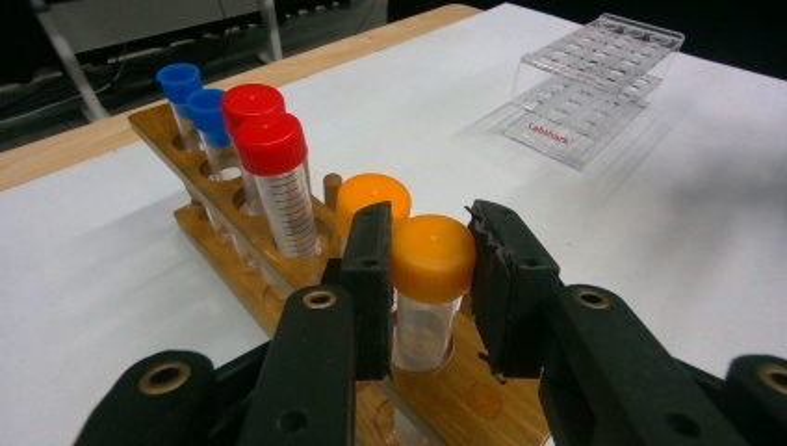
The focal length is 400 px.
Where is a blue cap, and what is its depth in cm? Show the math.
Position in the image: (179, 75)
Edge pixels: (163, 91), (199, 71)
Size in pixels = √((199 - 163)² + (91 - 71)²) = 41 px
Real size ≈ 1.7 cm
Depth = focal length · real size / size in pixels = 400 · 1.7 / 41 = 16.6 cm
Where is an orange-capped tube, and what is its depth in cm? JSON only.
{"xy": [433, 246], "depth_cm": 8.7}
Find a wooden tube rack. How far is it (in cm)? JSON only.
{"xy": [470, 411], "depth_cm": 11.2}
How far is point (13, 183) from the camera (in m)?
0.33
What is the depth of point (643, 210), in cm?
30.1
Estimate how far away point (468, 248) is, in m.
0.09
